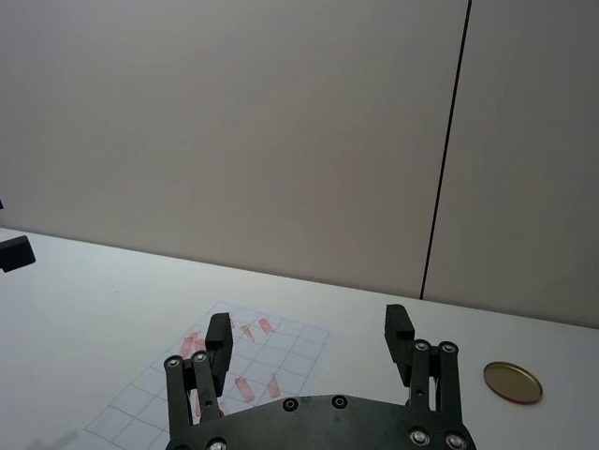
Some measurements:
- How far do you reckon the spot at 546,97 is from the spot at 244,118? (in m)
- Around 0.423 meters.
- the spot at 161,396 further from lens than the spot at 264,66
Reply YES or NO.
- NO.
- please estimate depth for the spot at 536,330
(in m)
- Around 0.549 meters.
- the camera and the spot at 546,97 more than 1 meter apart? Reply YES or NO.
- NO.
- Need the closer of the spot at 244,118 and the spot at 214,265 to the camera.
- The spot at 244,118.
- distance camera the spot at 370,285
(in m)
- Around 0.641 meters.
- If you measured straight from the spot at 370,285 to the spot at 214,265 with a ruler, what would you get? (in m)
- Around 0.291 meters.
